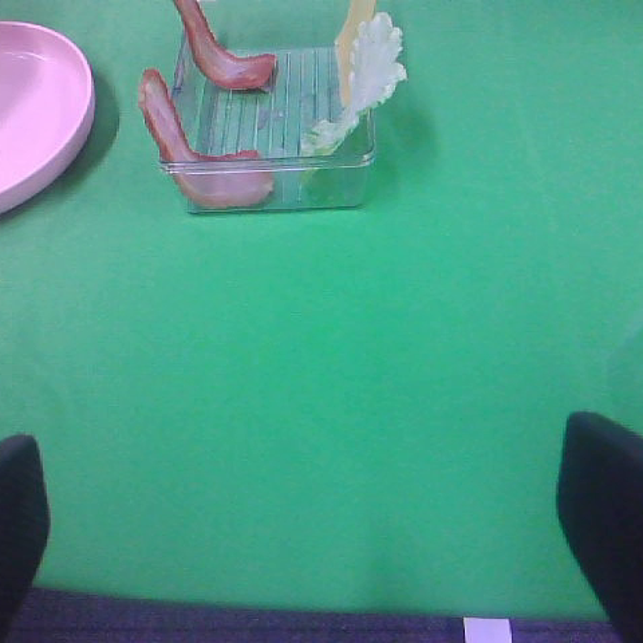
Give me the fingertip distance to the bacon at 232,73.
436mm

